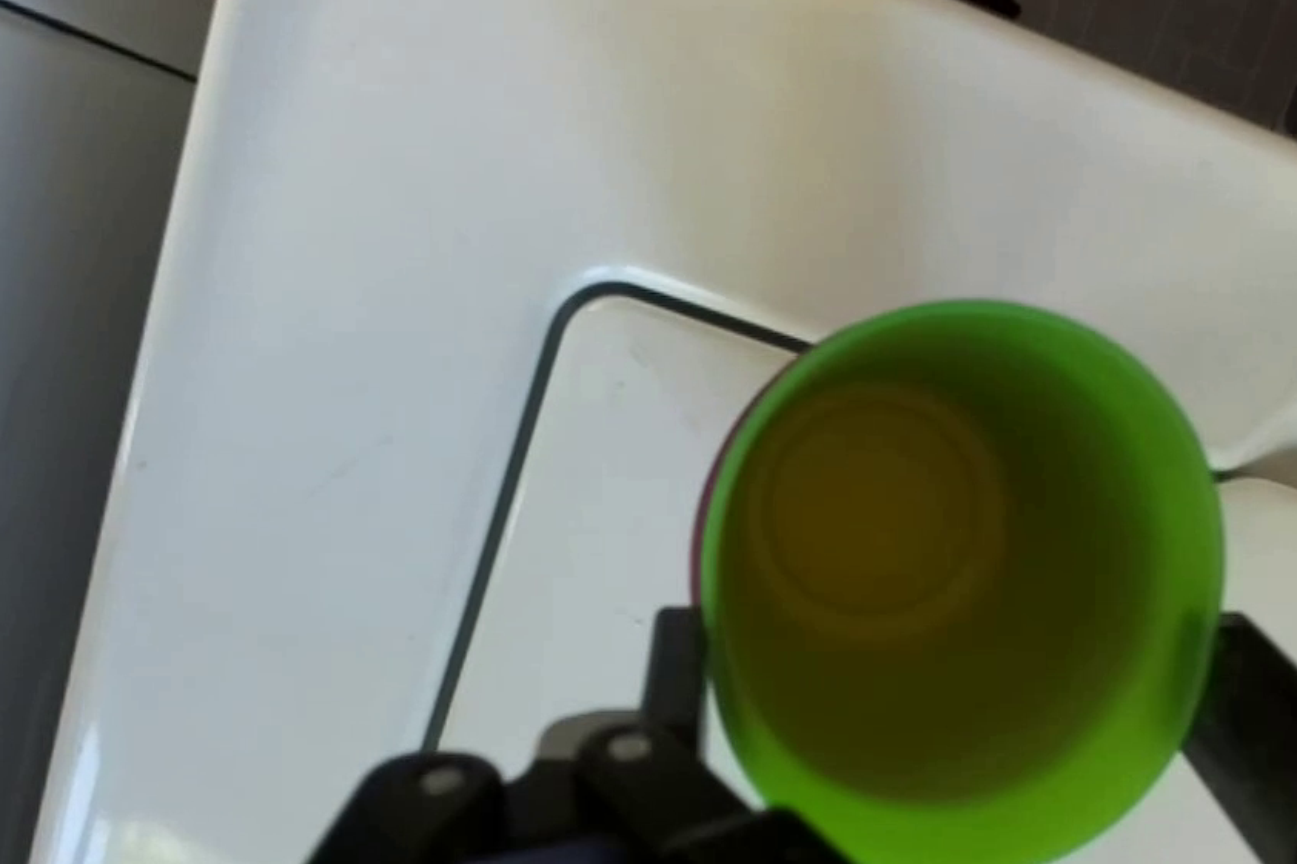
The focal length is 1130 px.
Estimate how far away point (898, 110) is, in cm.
26.1
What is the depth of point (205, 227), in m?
0.247
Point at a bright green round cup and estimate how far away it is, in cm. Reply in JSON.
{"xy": [961, 542], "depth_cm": 24.4}
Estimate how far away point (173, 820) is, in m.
0.282
